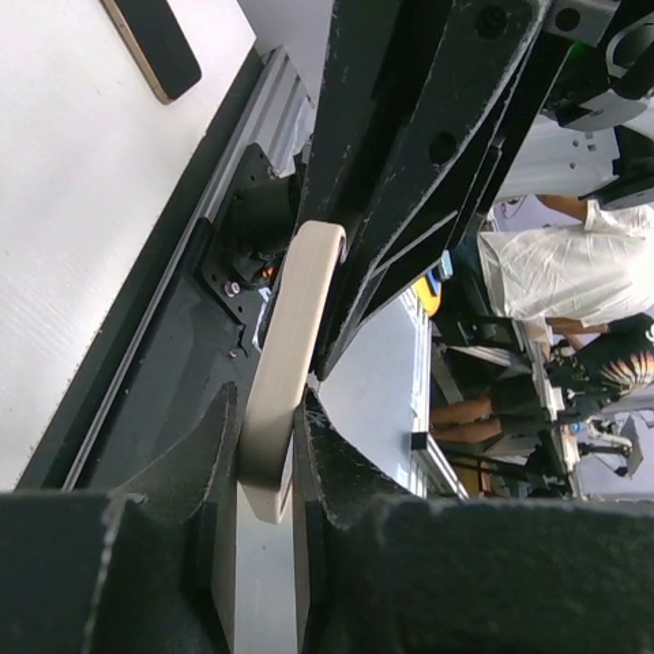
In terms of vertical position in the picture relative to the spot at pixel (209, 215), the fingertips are further down.
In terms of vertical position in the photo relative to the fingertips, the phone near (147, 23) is further up.
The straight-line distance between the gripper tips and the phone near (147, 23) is 15.5 in.
